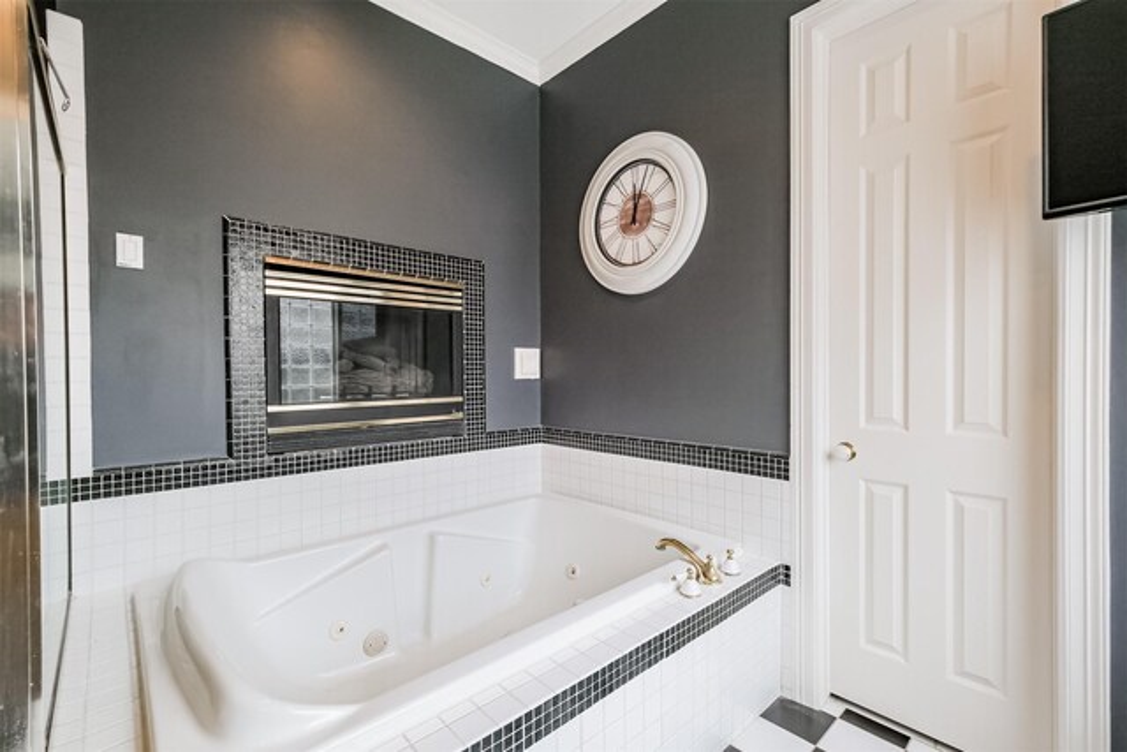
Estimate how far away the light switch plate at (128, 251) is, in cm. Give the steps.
Edges: (129, 233), (129, 269)
Real size: about 11.0 cm
Size in pixels = 269 - 233 = 36 px
Focal length: about 500 px
Depth = focal length * real size / size in pixels = 500 * 11.0 / 36 = 152.8 cm
